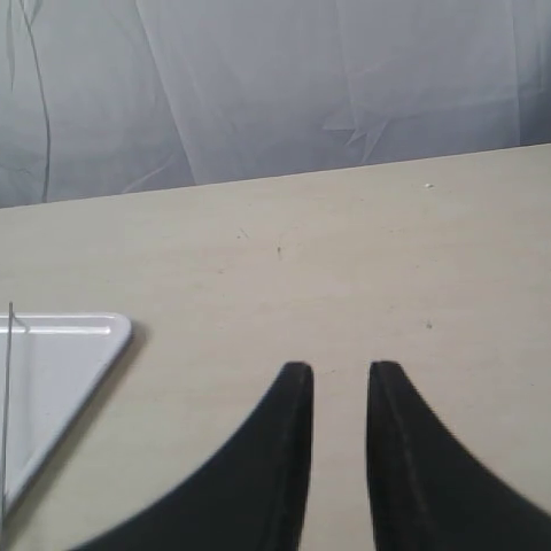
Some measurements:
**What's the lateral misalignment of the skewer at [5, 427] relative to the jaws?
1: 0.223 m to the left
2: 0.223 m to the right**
1: 0.223 m to the left

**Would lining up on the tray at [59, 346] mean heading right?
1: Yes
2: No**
2: No

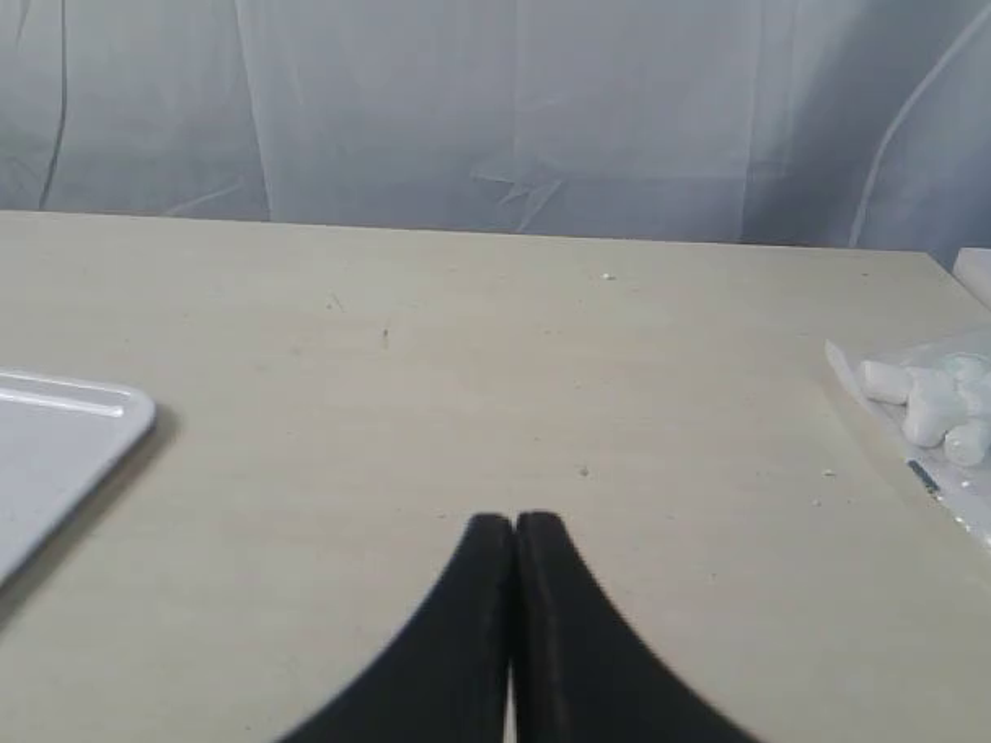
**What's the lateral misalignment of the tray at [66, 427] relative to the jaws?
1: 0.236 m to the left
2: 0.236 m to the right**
1: 0.236 m to the left

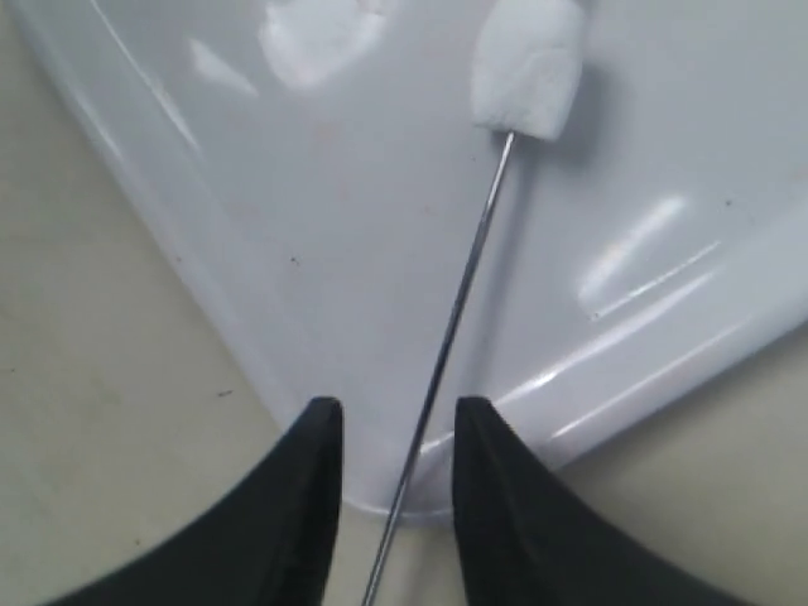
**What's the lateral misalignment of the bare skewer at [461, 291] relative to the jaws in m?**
0.015 m to the right.

